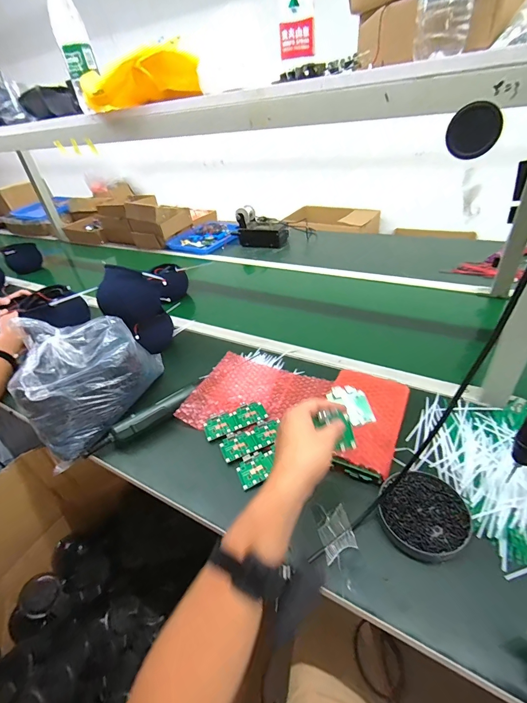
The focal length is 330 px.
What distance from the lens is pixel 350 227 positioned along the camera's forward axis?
232.9cm

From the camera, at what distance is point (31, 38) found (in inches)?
56.77

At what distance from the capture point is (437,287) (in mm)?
961

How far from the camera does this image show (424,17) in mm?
437

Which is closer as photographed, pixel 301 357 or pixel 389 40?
pixel 389 40

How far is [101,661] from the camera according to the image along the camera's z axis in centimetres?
75.8

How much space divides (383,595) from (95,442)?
524 millimetres

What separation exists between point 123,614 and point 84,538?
217mm

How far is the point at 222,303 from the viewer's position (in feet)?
3.783

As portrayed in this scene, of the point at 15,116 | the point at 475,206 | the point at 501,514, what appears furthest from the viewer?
the point at 475,206

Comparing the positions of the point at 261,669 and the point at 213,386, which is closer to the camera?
the point at 261,669

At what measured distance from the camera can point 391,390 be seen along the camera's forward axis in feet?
2.026

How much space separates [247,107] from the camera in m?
0.557

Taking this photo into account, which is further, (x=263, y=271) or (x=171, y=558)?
(x=263, y=271)

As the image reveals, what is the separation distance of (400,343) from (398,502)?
55.0cm

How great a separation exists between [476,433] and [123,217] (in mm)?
1580

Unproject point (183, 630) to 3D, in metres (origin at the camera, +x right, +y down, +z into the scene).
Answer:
(-0.074, 0.256, 0.305)

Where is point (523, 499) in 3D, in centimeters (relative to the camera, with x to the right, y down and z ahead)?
(35.3, 20.1, 44.9)

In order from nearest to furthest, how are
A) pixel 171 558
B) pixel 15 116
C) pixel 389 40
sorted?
pixel 389 40, pixel 171 558, pixel 15 116

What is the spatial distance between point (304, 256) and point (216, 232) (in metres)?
0.446

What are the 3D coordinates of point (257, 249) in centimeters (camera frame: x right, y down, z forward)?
(-2.3, -42.8, 138.9)

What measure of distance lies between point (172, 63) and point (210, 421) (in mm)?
641

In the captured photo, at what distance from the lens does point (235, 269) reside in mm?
1547
